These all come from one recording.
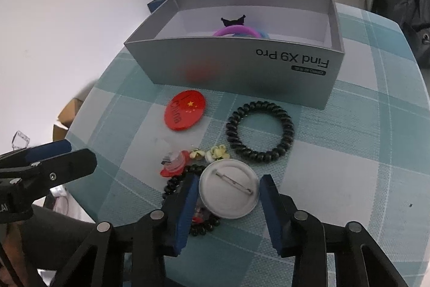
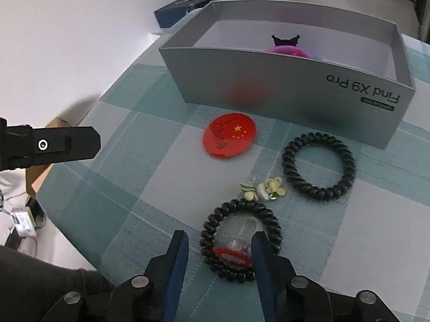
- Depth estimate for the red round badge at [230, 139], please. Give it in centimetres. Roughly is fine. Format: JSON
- {"result_cm": 17}
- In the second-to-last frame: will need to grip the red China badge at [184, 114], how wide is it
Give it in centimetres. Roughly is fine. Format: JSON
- {"result_cm": 4}
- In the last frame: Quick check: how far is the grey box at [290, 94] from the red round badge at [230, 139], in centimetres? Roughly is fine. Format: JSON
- {"result_cm": 5}
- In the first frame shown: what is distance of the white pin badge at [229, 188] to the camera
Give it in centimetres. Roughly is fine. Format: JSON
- {"result_cm": 12}
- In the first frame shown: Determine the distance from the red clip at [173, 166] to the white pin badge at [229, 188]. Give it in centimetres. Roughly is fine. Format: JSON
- {"result_cm": 4}
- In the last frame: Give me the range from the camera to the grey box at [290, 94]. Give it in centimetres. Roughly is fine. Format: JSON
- {"result_cm": 15}
